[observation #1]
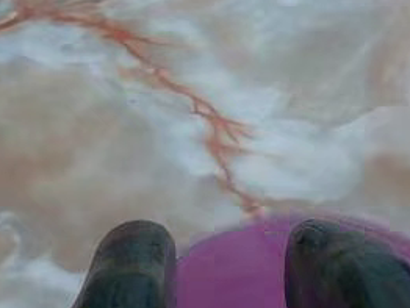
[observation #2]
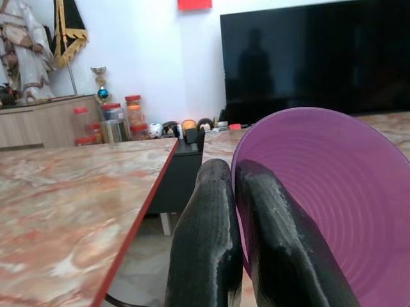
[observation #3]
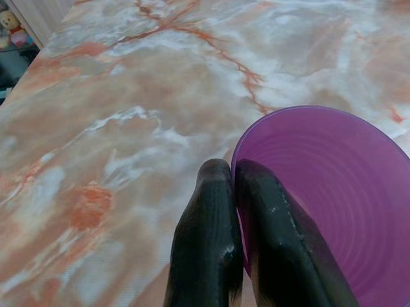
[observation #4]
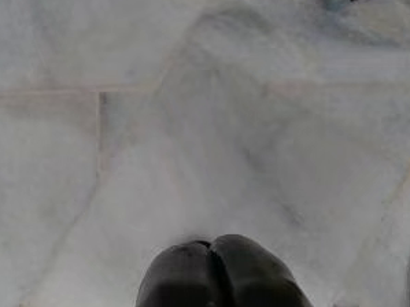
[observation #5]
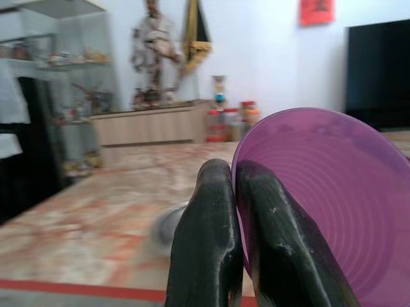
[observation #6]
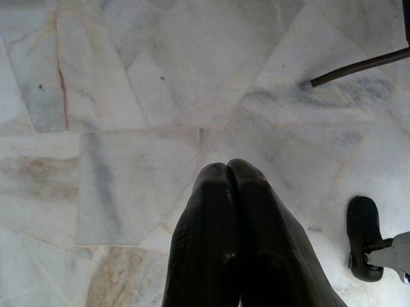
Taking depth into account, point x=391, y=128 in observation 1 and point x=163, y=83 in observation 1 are 122 millimeters apart.
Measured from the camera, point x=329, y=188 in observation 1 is 273 millimeters away.
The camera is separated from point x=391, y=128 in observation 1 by 298 millimeters.
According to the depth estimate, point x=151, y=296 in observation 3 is 159 millimeters from the camera.
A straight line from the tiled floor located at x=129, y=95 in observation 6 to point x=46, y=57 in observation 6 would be 321 millimeters long.
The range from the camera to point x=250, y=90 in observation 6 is 727 millimeters.
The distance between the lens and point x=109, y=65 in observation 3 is 351 millimeters.
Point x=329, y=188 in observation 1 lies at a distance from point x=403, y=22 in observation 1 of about 139 millimeters.
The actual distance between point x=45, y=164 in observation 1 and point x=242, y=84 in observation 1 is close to 109 millimeters.
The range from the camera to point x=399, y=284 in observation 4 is 672 millimeters.
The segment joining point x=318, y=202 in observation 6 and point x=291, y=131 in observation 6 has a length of 198 millimeters.
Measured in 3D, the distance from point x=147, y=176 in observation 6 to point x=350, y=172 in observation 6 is 532 millimeters.
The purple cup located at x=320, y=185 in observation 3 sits 143 millimeters from the camera.
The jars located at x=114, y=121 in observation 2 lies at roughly 1437 millimeters from the camera.
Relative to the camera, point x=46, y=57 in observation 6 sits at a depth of 828 millimeters.
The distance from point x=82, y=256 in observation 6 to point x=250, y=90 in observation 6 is 648 millimeters.
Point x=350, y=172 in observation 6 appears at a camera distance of 668 millimeters.
